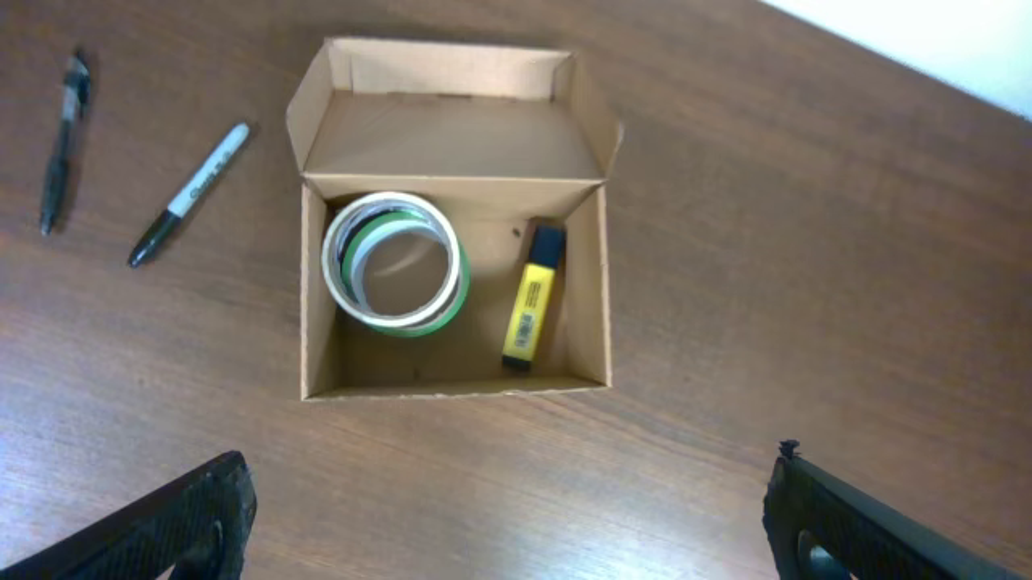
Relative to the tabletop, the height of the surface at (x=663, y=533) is 0.0 inches.
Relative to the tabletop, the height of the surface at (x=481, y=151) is 2.9 inches.
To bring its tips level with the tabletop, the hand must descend 13.1 inches.
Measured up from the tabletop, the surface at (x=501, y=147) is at 2.7 inches.
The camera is 16.9 inches above the tabletop.
